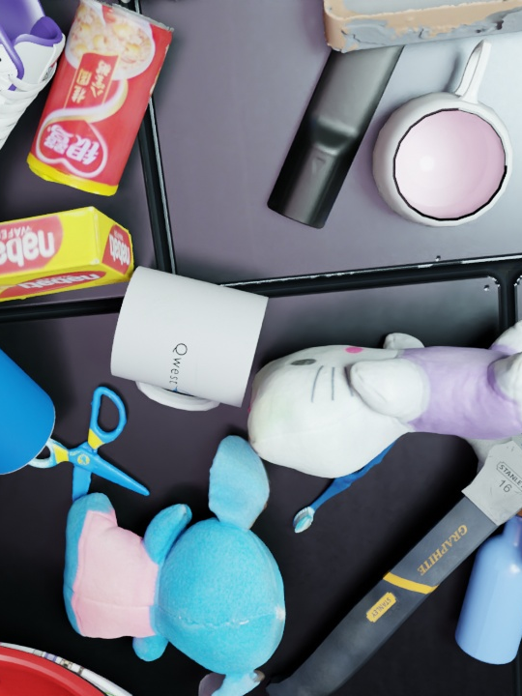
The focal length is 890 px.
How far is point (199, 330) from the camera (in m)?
0.621
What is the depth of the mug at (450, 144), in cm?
58.6
